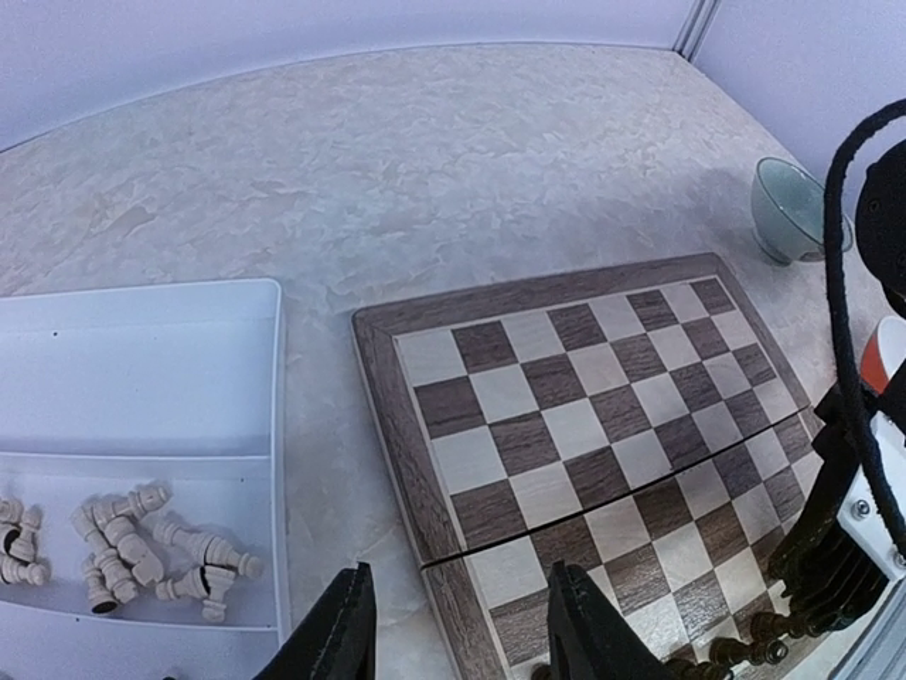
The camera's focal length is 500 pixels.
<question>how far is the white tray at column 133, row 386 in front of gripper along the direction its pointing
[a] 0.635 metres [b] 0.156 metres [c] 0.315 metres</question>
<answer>b</answer>
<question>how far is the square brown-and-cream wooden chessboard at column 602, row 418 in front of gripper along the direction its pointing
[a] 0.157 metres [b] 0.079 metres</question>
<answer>a</answer>
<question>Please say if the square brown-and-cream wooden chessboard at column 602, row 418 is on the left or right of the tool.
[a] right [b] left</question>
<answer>a</answer>
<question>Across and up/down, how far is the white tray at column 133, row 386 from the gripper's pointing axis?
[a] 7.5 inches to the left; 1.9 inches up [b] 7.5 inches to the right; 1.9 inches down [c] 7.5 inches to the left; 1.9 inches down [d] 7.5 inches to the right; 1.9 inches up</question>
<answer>c</answer>
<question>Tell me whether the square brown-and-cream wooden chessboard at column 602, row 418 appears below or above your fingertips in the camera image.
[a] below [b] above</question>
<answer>b</answer>
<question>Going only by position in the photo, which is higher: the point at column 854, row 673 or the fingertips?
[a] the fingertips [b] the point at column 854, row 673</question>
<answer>a</answer>
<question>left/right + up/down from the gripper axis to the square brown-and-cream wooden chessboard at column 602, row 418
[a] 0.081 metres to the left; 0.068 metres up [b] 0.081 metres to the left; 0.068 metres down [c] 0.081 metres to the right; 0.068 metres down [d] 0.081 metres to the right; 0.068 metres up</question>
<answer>c</answer>
